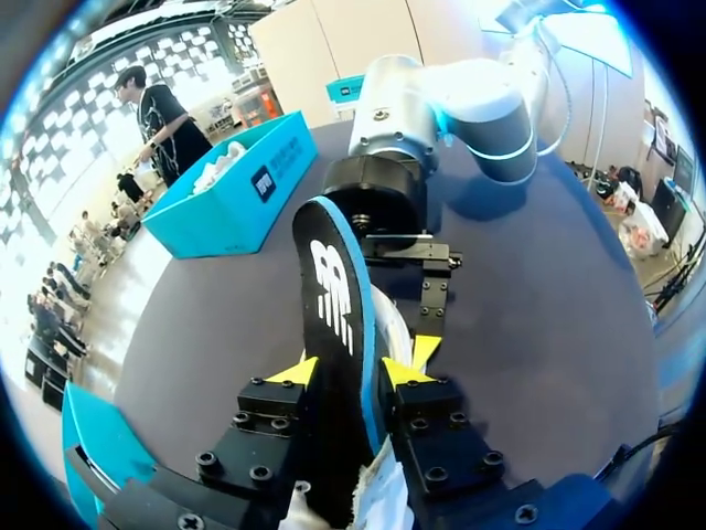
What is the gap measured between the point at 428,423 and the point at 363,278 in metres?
0.064

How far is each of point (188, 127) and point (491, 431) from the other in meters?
1.527

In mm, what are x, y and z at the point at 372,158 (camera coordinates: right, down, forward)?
(14, -75, 143)

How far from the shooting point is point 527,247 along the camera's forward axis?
9.58 inches

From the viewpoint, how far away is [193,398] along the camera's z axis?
23.2 cm

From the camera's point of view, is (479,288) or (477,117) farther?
(479,288)

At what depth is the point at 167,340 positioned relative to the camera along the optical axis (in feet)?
1.011

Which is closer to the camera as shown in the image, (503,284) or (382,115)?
(382,115)

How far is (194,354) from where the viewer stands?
0.905 ft

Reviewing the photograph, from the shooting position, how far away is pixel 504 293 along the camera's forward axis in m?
0.221

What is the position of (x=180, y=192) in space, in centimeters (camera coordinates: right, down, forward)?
(-42.8, -19.5, 44.7)

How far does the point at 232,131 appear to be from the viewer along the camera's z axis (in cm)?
460.6

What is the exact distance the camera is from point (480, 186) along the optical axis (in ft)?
1.108

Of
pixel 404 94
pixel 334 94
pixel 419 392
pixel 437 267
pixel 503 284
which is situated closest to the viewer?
pixel 419 392

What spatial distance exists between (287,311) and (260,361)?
0.072 m

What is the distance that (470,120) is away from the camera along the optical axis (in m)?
0.180

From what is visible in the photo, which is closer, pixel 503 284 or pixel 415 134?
pixel 415 134

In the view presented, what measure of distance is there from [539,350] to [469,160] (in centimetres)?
38.2

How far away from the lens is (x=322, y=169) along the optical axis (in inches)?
19.99

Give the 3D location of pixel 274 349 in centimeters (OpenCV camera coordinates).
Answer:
(-9.1, 9.3, 25.5)

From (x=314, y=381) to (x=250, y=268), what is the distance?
29.8 centimetres

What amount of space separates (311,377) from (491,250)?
0.266 meters

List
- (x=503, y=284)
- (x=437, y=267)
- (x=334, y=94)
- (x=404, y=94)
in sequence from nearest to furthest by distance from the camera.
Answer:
(x=437, y=267), (x=404, y=94), (x=503, y=284), (x=334, y=94)
